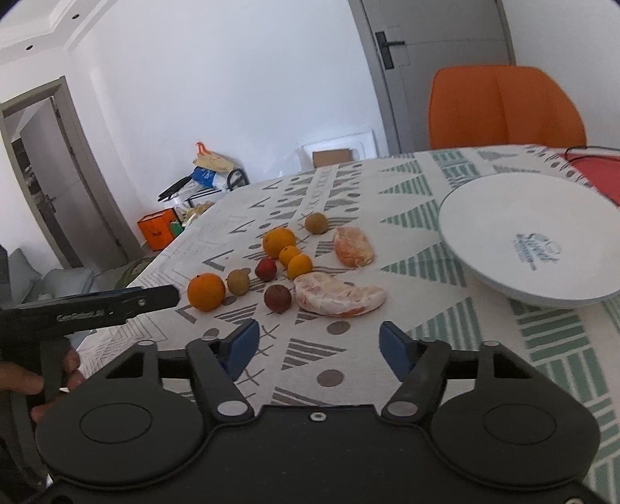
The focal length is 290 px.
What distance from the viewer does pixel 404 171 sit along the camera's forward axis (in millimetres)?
435

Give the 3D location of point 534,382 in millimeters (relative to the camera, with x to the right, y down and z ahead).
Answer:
(57, 33, 55)

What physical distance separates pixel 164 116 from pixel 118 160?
790 millimetres

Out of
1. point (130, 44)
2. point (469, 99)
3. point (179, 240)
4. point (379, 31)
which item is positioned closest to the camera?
point (179, 240)

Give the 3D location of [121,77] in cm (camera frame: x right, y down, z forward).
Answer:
(-161.6, -146.4, 160.7)

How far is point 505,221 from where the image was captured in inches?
10.05

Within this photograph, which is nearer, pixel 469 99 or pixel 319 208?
pixel 319 208

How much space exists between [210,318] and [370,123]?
1606mm

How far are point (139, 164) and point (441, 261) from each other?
263.3 cm

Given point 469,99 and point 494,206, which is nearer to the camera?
point 494,206

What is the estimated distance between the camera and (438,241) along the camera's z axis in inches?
10.82

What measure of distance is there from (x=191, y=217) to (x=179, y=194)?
0.246 m

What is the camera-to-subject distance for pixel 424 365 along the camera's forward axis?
75mm

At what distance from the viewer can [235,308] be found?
0.284m

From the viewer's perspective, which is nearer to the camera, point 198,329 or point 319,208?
point 198,329

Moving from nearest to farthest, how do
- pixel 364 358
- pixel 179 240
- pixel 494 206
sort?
pixel 364 358 < pixel 494 206 < pixel 179 240

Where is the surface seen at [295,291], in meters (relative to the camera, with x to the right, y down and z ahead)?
(-0.021, 0.031, 0.253)

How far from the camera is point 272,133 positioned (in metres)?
1.748

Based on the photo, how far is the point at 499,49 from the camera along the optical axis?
107.1 cm

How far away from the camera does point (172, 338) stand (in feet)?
0.873

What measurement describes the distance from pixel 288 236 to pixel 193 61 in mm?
1954

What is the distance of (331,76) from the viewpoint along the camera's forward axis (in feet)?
4.762

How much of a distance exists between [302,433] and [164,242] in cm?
270.8
